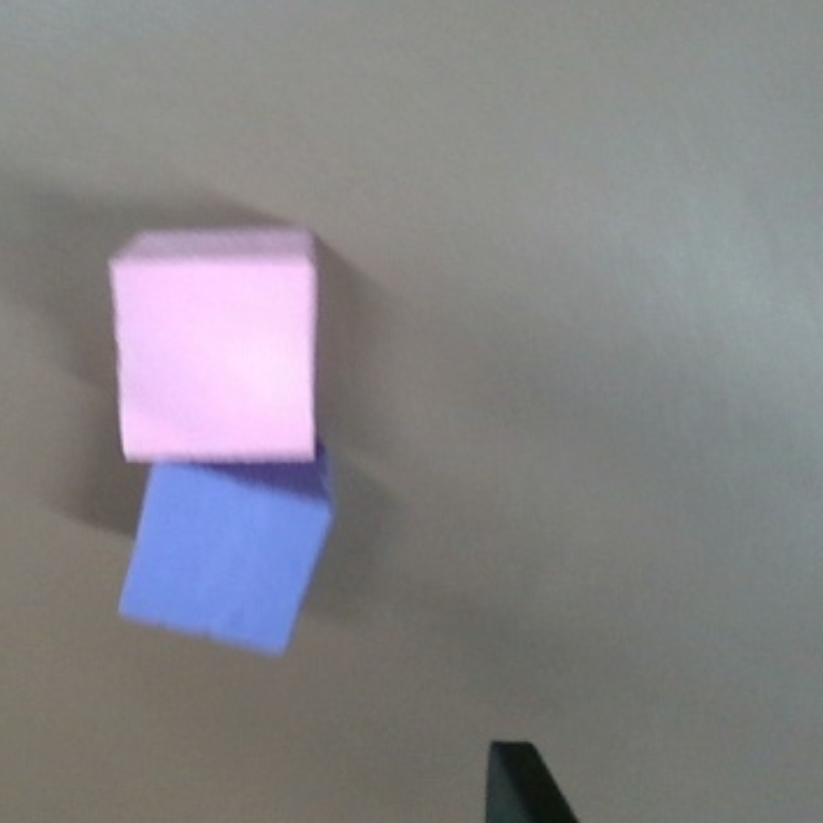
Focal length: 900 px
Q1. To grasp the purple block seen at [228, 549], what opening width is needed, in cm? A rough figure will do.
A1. around 6 cm

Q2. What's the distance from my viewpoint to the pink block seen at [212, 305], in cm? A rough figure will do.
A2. around 27 cm

